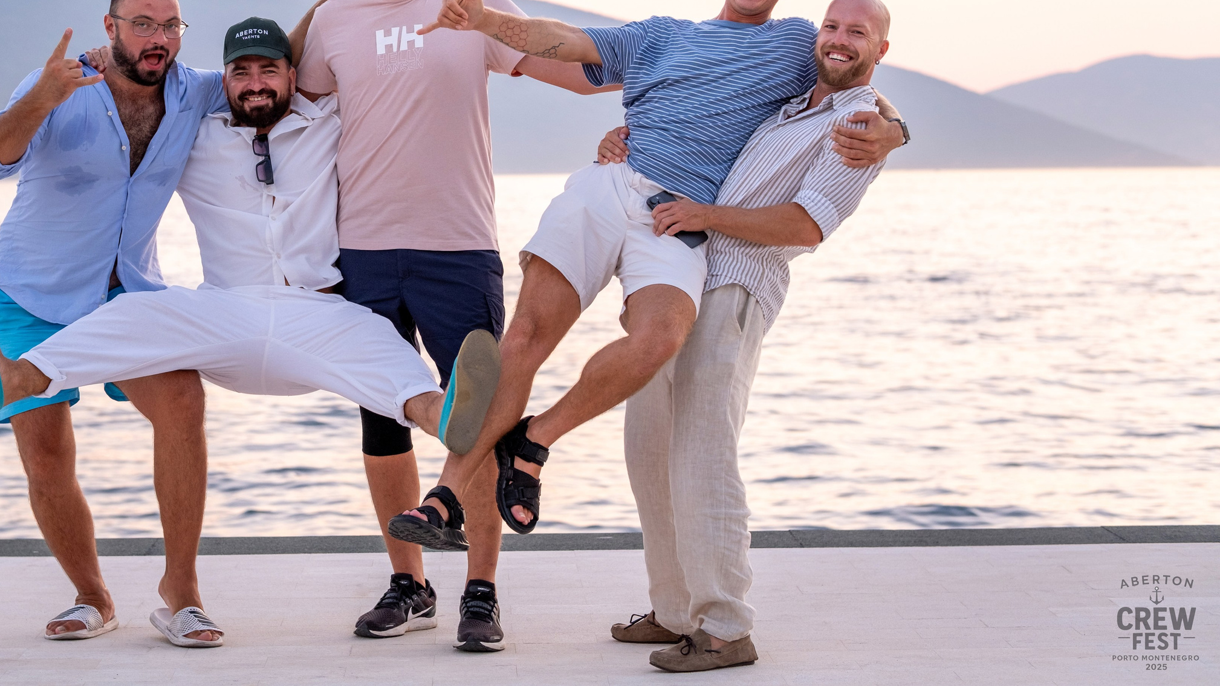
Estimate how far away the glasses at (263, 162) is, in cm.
838.0
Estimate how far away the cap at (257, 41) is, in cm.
847.0
